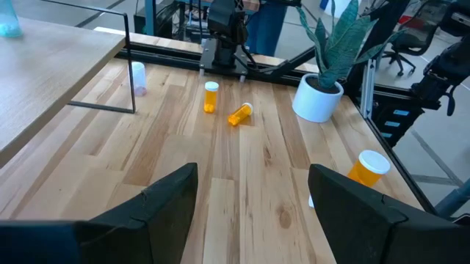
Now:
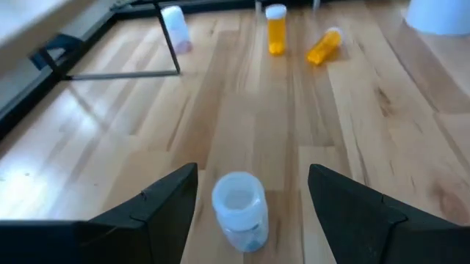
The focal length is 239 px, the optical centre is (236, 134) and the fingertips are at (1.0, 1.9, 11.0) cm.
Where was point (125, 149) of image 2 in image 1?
[85, 166]
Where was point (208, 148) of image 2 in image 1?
[152, 173]
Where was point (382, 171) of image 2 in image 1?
[256, 197]
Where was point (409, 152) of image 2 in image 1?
[272, 188]
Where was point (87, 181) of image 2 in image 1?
[53, 186]
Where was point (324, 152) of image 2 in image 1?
[227, 183]
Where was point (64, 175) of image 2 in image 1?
[31, 179]
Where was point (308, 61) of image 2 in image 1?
[228, 122]
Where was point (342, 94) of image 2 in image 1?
[244, 147]
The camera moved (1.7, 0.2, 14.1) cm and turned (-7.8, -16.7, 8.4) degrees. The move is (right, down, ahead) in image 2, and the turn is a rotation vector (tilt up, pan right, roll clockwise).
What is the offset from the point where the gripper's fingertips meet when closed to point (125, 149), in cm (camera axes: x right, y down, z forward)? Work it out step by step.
In image 1: (85, 166)
Lens distortion: small
Corrected for the turn = (85, 166) rotated by (7.8, 16.7, -8.4) degrees = (173, 145)
Shift in x = 173 - 125 = 48 px
Pixels from centre = 173 - 236 = -63 px
Depth = (focal length × move right - pixels from centre × move ahead) / shift = (239 × 1.7 - (-63) × 14.1) / 48 = (406.3 - (-888.3)) / 48 = 1294.6 / 48 = 27.0 cm
Right of the camera ≈ -12.6 cm
Down from the camera ≈ 1.8 cm
Offset = (right, down, depth) - fingertips = (-12.6, 1.8, 27.0) - (1.0, 1.9, 11.0) = (-13.6, -0.1, 16.0) cm
If I closed now, would that point be between the fingertips? no
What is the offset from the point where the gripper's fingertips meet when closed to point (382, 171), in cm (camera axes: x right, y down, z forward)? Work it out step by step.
In image 1: (256, 197)
Lens distortion: small
Corrected for the turn = (256, 197) rotated by (7.8, 16.7, -8.4) degrees = (336, 157)
Shift in x = 336 - 382 = -46 px
Pixels from centre = 336 - 236 = 100 px
Depth = (focal length × move right - pixels from centre × move ahead) / shift = (239 × 1.7 - 100 × 14.1) / (-46) = (406.3 - 1410) / (-46) = -1003.7 / (-46) = 21.8 cm
Right of the camera ≈ 13.5 cm
Down from the camera ≈ 3.5 cm
Offset = (right, down, depth) - fingertips = (13.5, 3.5, 21.8) - (1.0, 1.9, 11.0) = (12.5, 1.6, 10.8) cm
If I closed now, would that point be between the fingertips? no
